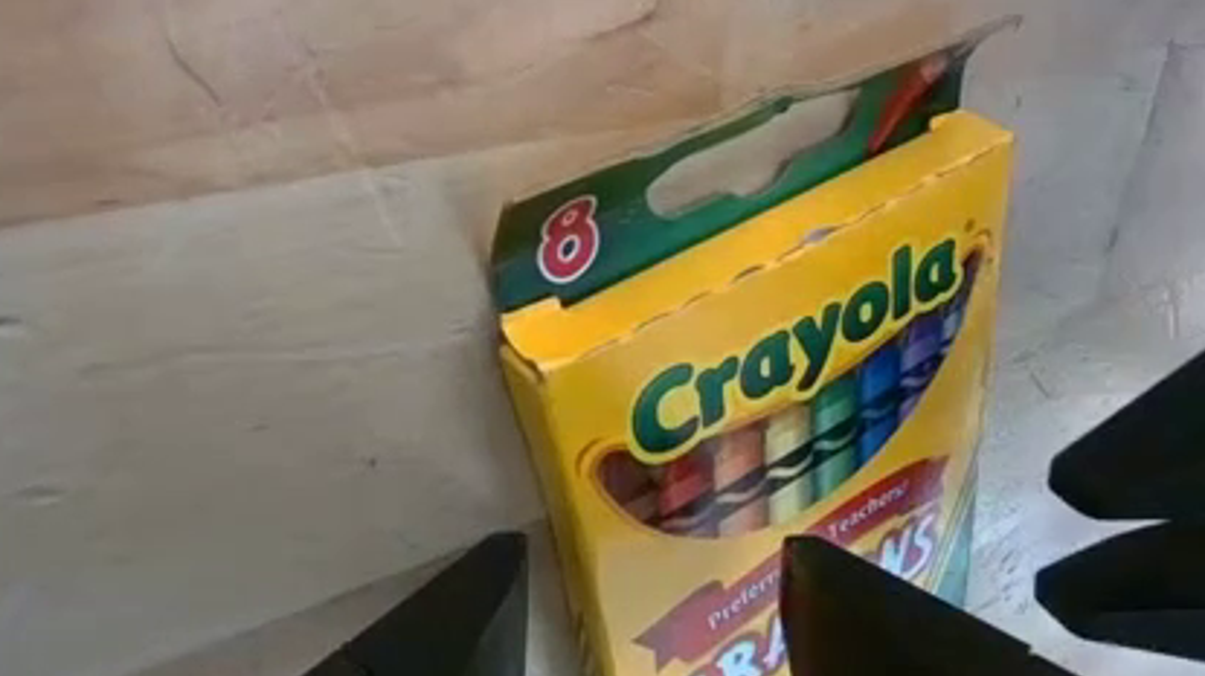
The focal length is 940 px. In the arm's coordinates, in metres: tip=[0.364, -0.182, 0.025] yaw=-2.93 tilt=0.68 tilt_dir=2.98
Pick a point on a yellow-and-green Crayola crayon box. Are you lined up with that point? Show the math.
Yellow-and-green Crayola crayon box: pixel (750, 335)
Spot straight below the gripper: (655, 569)
Offset right in the picture: about 0.013 m
Offset up in the picture: about 0.026 m
Picture right, in the arm's axes = (cos(yaw), sin(yaw)) = (cos(-2.93), sin(-2.93)) = (-0.978, -0.210)
Picture up, in the arm's axes = (-sin(yaw), cos(yaw)) = (0.210, -0.978)
Move = offset right * picture right + offset up * picture up = 0.013 * (-0.978, -0.210) + 0.026 * (0.210, -0.978) = (-0.007, -0.028) m
Goal = tip + move = (0.364, -0.182) + (-0.007, -0.028) = (0.357, -0.210) m
Length of the move = sqrt((-0.007)^2 + (-0.028)^2) = 0.029 m
Lined up (within 0.02 m)? 0.029 >= 0.02, so no
